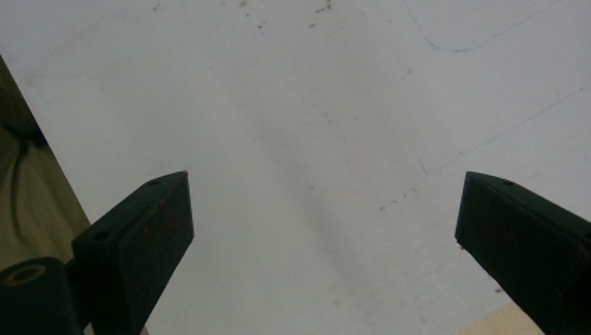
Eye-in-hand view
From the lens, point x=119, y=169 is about 9.2 in away.
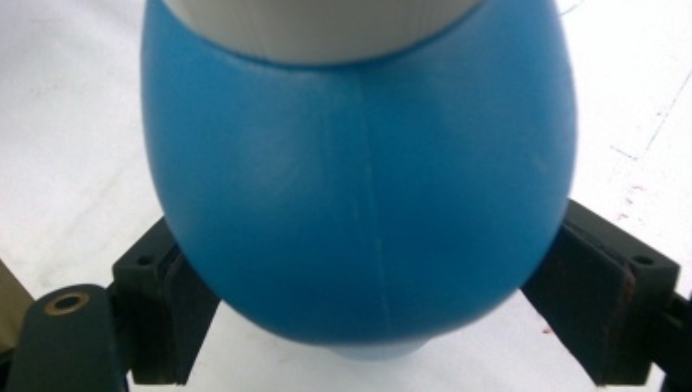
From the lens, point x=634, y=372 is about 2.8 in away.
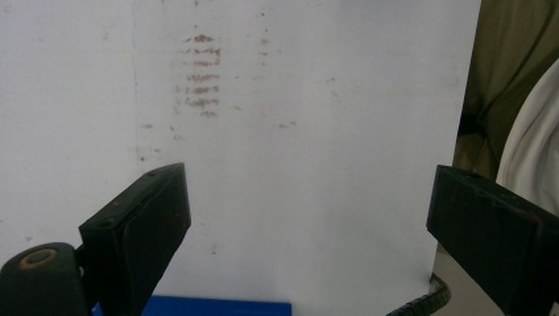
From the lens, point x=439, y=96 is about 10.2 in away.
